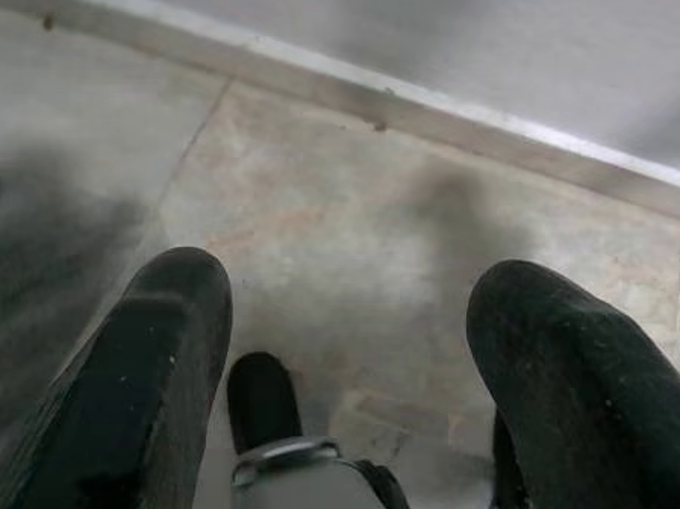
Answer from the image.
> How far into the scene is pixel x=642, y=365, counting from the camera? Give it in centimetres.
6.8 cm
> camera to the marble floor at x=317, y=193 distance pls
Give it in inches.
26.4 in
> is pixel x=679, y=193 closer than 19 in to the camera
no
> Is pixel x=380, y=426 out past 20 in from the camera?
yes
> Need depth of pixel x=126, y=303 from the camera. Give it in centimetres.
7.4 cm
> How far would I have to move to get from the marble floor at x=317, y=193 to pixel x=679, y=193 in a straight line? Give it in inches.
15.1 in
